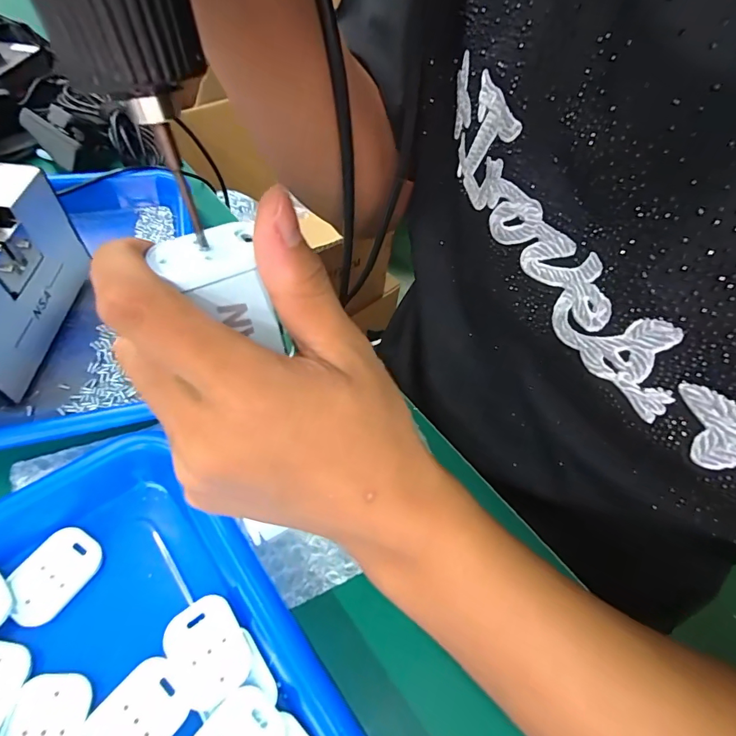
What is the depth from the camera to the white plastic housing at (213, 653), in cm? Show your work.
Opposite edges: (185, 608), (228, 695)
True span across the view ~ 4.2 cm
Apparent span = sqrt((228 - 185)**2 + (695 - 608)**2) = 97 px
Focal length ~ 430 px
Depth = focal length * true span / apparent span = 430 * 4.2 / 97 = 18.6 cm
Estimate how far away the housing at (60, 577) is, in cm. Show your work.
Opposite edges: (90, 535), (9, 617)
True span across the view ~ 5.4 cm
Apparent span = sqrt((90 - 9)**2 + (617 - 535)**2) = 115 px
Depth = focal length * true span / apparent span = 430 * 5.4 / 115 = 20.2 cm
